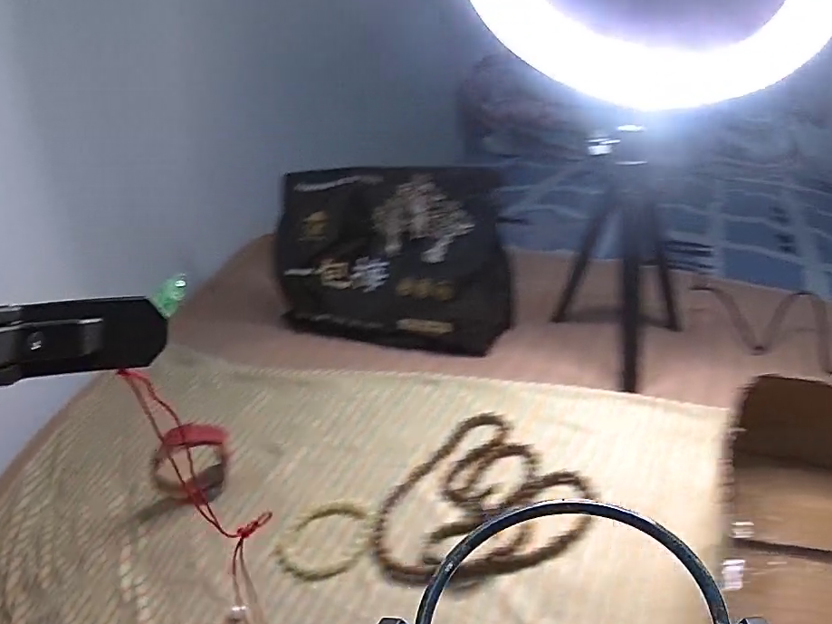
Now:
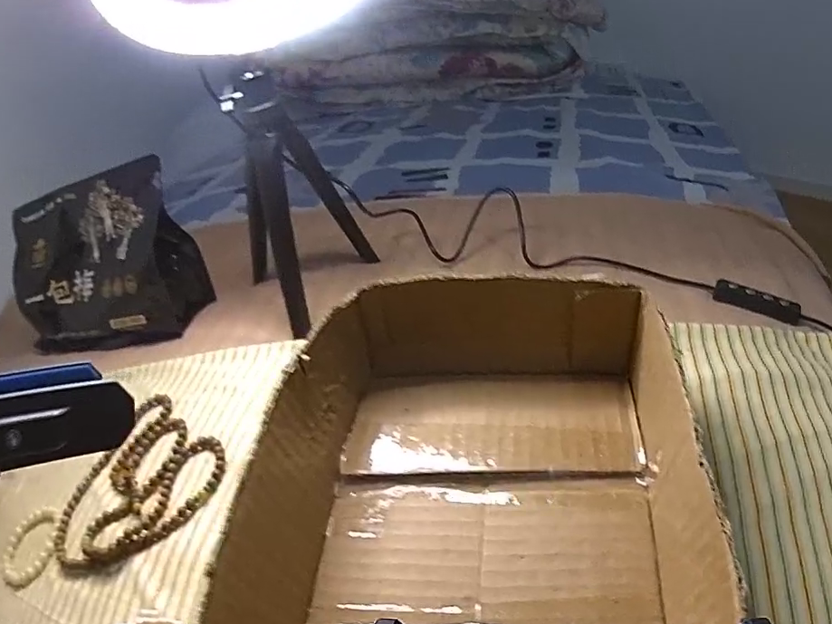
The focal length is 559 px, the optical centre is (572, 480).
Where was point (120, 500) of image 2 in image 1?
[462, 513]
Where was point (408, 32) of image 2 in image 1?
hidden
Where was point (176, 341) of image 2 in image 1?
[482, 360]
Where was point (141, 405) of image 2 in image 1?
[465, 419]
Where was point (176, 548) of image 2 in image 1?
[558, 577]
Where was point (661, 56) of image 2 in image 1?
out of view
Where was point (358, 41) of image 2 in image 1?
hidden
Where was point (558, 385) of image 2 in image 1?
out of view
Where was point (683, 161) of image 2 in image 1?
out of view
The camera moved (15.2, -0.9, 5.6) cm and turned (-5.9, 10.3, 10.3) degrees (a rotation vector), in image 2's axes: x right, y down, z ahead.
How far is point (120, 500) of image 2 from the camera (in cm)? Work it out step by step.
Same point in image 1: (462, 513)
Lens distortion: too large to triangulate
Depth ≈ 25.6 cm
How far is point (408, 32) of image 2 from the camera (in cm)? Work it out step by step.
Same point in image 1: hidden, so can't triangulate
Depth ≈ 78.0 cm
